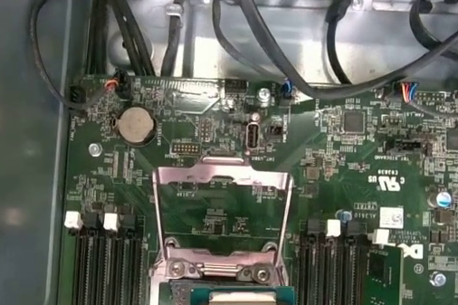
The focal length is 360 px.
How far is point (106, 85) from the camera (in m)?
0.185
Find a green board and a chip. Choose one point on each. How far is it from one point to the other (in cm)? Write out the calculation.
Green board: pixel (348, 157), depth ≈ 20.2 cm
Chip: pixel (456, 137), depth ≈ 20.0 cm
Gap in the image plane ≈ 6.2 cm
Depth gap = 20.2 - 20.0 = 0.2 cm
Total distance = √(gap in the image plane² + depth gap²) = √(6.2² + 0.2²) = 6.2 cm
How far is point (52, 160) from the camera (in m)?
0.194
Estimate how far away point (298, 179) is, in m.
0.201
